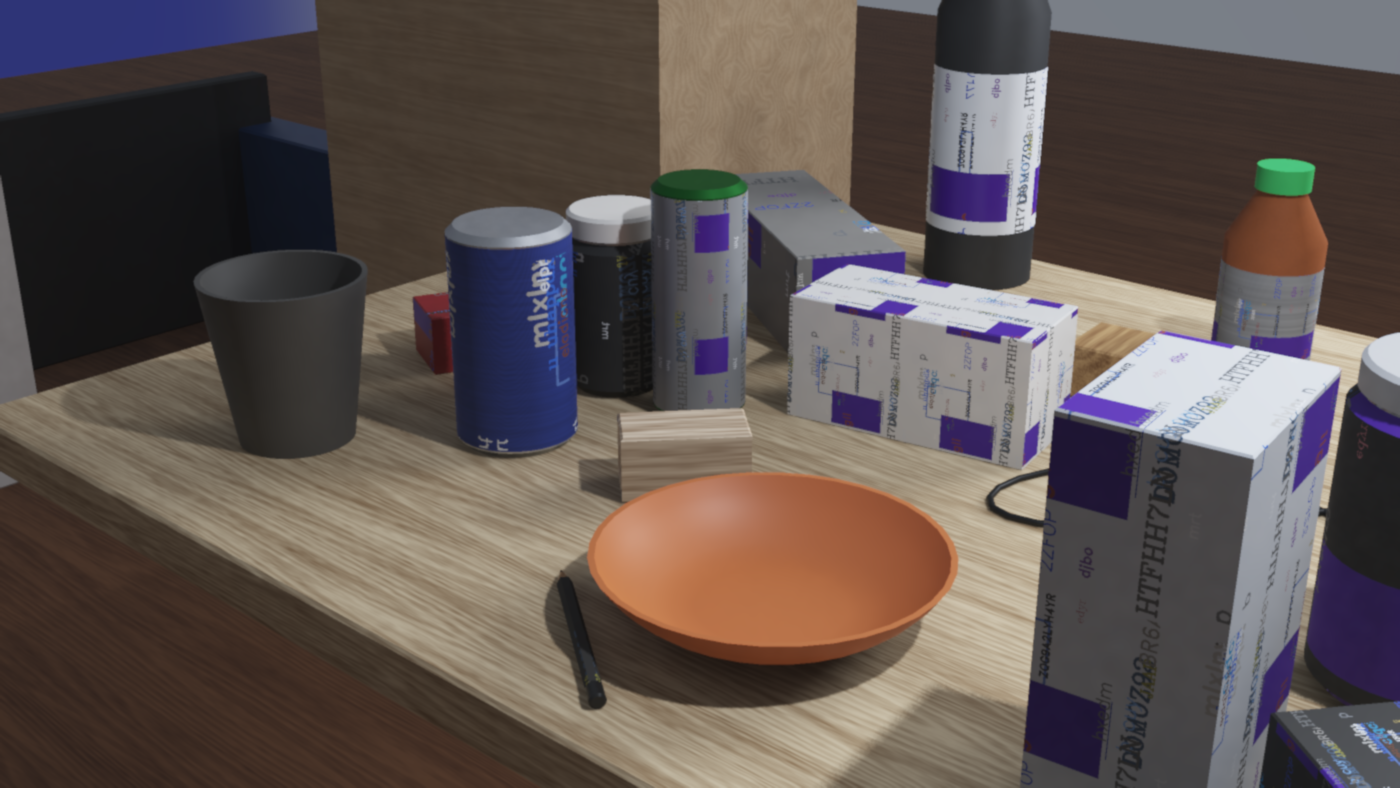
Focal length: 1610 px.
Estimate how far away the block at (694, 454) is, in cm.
79.9
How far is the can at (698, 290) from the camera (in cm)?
87.4
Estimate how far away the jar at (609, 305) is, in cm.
92.1
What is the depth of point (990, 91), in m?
1.065
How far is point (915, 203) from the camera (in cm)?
358.0
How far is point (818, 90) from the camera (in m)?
1.879
